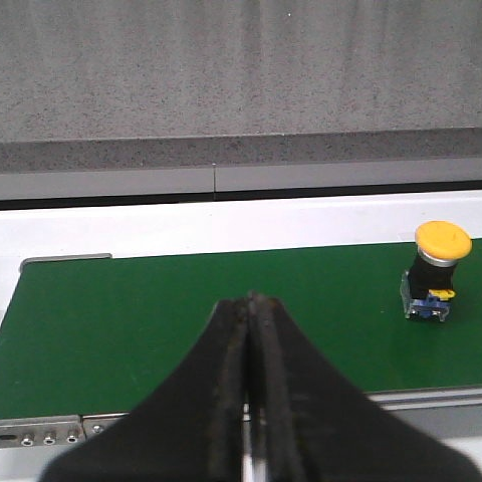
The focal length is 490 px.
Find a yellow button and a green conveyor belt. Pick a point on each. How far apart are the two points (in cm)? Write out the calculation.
Yellow button: pixel (443, 240), depth: about 36.3 cm
Green conveyor belt: pixel (95, 330), depth: about 38.2 cm
Offset across the image: about 26.9 cm
Depth offset = 38.2 - 36.3 = 1.9 cm
Distance = sqrt(offset across the image^2 + depth offset^2) = sqrt(26.9^2 + 1.9^2) = 27.0 cm
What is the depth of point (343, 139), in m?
0.575
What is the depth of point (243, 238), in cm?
57.0
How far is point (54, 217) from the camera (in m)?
0.594
